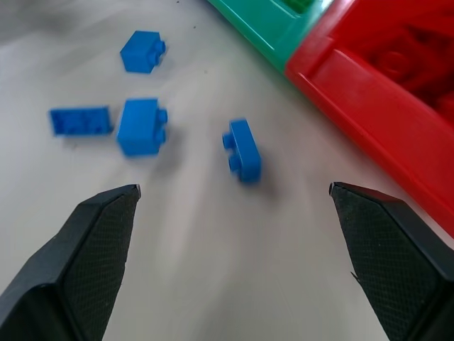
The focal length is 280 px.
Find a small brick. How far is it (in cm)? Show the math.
Position in the image: (241, 150)
Opposite edges: (234, 120), (251, 184)
Size in pixels = √((251 − 234)² + (184 − 120)²) = 66 px
Actual size ≈ 3.6 cm
Depth = focal length × actual size / size in pixels = 280 × 3.6 / 66 = 15.3 cm
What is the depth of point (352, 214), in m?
0.088
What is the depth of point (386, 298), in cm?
6.9
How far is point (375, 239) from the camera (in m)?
0.074
